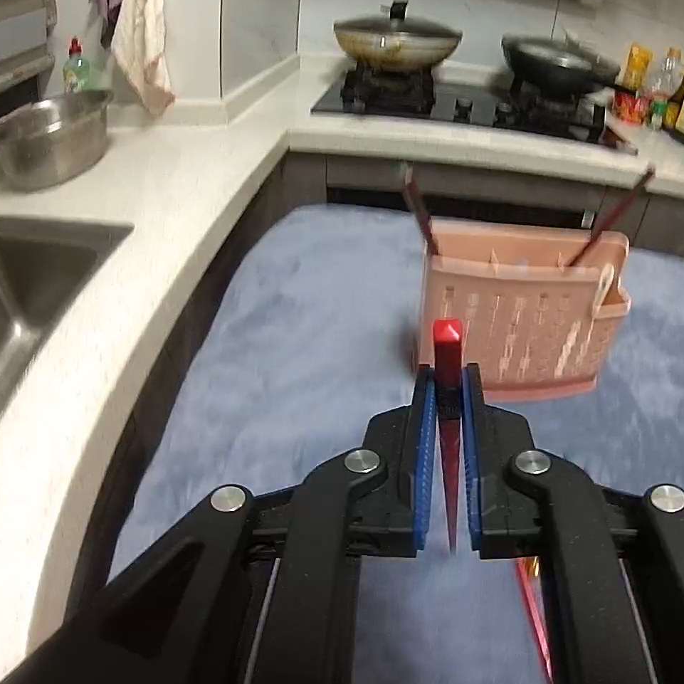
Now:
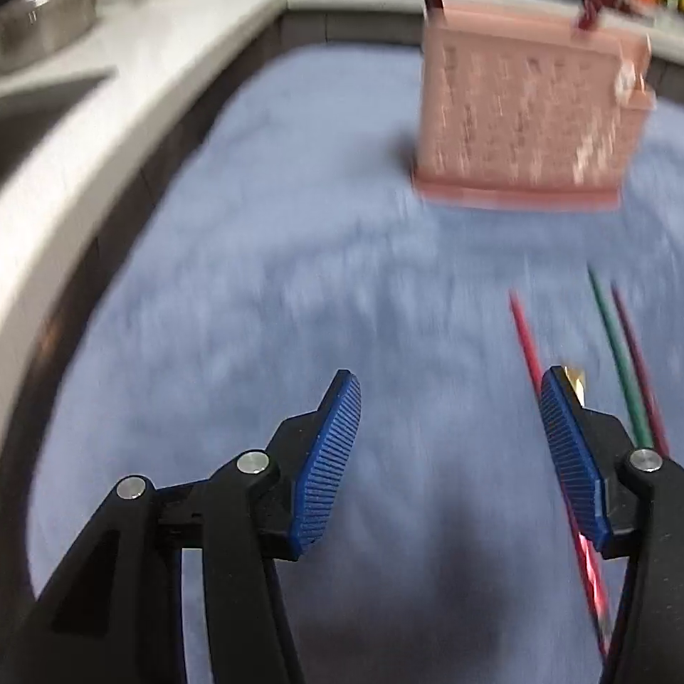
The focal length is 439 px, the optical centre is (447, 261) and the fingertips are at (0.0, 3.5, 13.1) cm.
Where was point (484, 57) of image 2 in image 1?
[478, 295]
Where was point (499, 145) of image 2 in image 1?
[489, 357]
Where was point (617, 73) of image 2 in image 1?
[594, 295]
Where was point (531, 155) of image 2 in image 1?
[517, 362]
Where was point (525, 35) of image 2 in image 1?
[514, 276]
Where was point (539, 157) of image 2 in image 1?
[524, 363]
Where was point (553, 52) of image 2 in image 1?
[538, 287]
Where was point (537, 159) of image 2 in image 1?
[523, 364]
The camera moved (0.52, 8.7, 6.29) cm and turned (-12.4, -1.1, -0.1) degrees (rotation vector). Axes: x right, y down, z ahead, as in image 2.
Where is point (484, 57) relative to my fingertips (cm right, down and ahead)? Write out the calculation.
In image 1: (478, 295)
Lens distortion: too large to triangulate
Depth by eye ~ 26.9 cm
Right of the camera ~ 2.5 cm
Down from the camera ~ -13.6 cm
From the fingertips = (right, down, depth) - fingertips = (2.5, -13.6, 26.9) - (0.0, 3.5, 13.1) = (2.5, -17.1, 13.8) cm
Would the fingertips close on that exact spot? no
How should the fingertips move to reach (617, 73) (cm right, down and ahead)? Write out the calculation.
In image 1: (594, 295)
Lens distortion: too large to triangulate
Depth by eye ~ 27.8 cm
Right of the camera ~ 12.2 cm
Down from the camera ~ -13.5 cm
From the fingertips = (right, down, depth) - fingertips = (12.2, -13.5, 27.8) - (0.0, 3.5, 13.1) = (12.2, -17.0, 14.7) cm
Would the fingertips close on that exact spot? no
